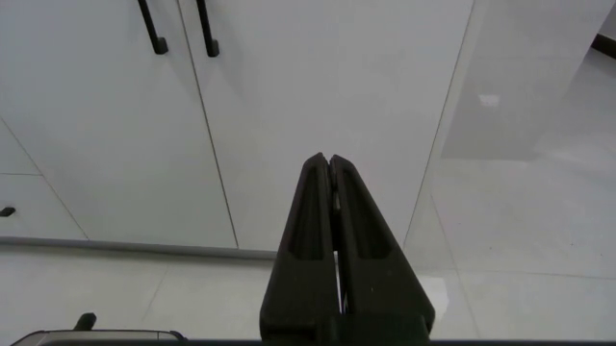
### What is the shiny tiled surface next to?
The cabinet

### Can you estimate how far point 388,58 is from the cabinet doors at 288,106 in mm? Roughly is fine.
168 millimetres

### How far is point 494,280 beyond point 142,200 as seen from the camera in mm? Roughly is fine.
104 millimetres

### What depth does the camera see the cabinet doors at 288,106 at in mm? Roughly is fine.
509 millimetres

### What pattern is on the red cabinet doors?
The cabinet doors aren't red; they are plain white.

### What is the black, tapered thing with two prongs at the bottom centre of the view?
The gripper

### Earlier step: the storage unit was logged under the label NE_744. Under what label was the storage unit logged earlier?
The storage unit was logged under the label NE_744.

